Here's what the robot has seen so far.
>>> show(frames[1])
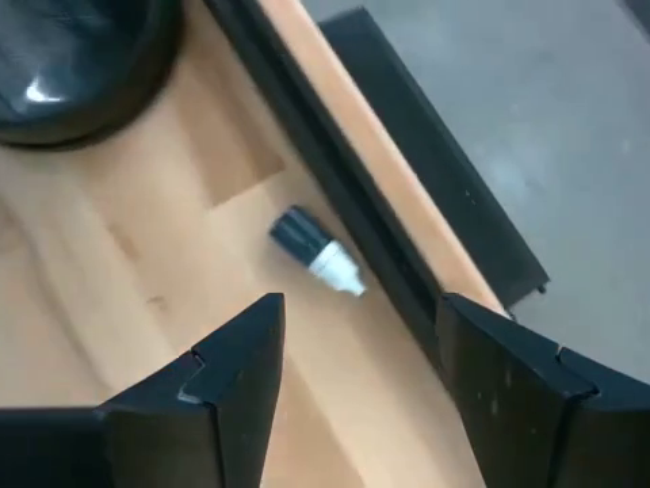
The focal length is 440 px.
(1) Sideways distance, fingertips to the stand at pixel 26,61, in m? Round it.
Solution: 0.14m to the left
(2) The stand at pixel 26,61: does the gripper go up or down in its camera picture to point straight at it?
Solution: up
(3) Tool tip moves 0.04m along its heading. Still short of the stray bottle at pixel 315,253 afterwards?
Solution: yes
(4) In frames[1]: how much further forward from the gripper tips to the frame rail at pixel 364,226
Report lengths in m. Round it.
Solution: around 0.09m
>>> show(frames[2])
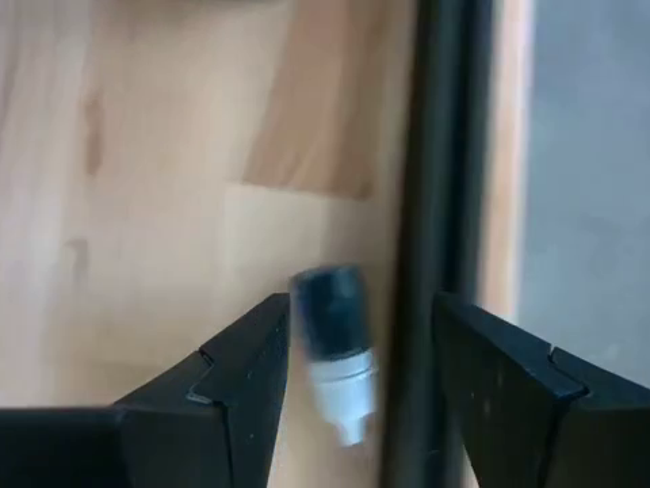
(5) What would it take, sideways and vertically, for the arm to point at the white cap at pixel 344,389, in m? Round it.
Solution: 0.01m to the left, 0.02m down
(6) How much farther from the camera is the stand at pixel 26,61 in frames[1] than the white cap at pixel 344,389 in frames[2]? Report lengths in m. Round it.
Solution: 0.07m
